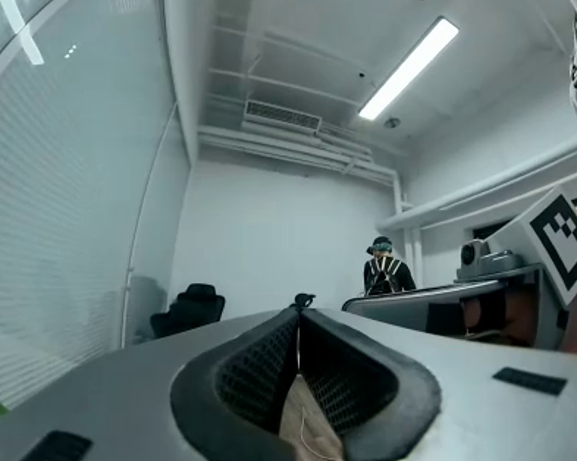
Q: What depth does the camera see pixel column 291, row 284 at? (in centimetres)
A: Roughly 277.0 centimetres.
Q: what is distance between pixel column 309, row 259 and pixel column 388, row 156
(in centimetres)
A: Roughly 212.7 centimetres.
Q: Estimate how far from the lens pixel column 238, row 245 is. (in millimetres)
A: Roughly 2655 millimetres.
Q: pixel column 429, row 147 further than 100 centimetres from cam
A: Yes.
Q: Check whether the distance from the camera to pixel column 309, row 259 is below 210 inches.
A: Yes.
